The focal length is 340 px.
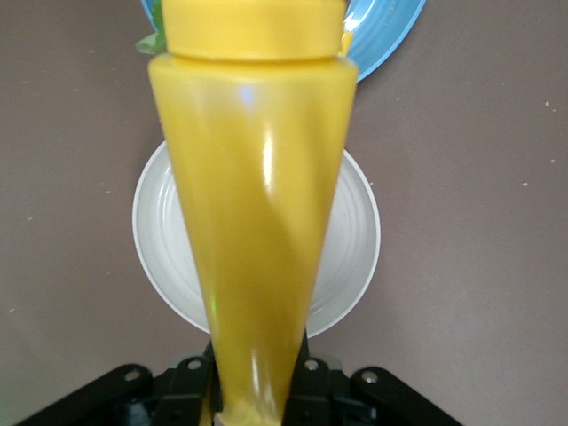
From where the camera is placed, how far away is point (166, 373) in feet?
0.389

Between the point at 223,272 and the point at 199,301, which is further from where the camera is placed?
the point at 199,301

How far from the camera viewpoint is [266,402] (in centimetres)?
11.6

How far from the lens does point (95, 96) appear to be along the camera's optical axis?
0.278 m

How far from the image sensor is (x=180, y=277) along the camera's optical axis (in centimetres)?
30.4

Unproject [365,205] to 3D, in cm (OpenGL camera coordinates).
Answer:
(6.0, 0.7, -26.0)

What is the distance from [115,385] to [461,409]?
339 mm

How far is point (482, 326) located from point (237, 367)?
0.883 ft

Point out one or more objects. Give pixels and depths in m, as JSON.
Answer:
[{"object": "yellow squeeze bottle", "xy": [253, 190], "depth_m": 0.098}]

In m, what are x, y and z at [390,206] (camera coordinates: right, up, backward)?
(0.085, 0.007, -0.278)

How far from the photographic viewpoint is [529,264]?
27.9 centimetres

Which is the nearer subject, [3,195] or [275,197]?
[275,197]

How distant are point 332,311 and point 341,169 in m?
0.118

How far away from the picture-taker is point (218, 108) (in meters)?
0.094

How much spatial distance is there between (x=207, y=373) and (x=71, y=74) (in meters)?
0.275

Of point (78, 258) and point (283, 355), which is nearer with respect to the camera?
point (283, 355)

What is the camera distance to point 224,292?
0.345ft

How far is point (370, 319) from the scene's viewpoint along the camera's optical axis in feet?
1.012
